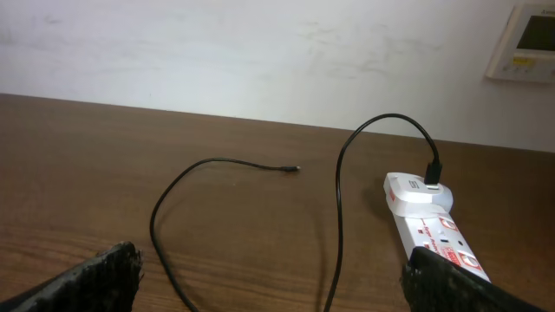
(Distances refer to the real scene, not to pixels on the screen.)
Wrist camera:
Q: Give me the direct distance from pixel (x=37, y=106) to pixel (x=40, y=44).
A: about 13 centimeters
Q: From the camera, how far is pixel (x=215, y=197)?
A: about 39 centimeters
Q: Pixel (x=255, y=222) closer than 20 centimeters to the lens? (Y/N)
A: N
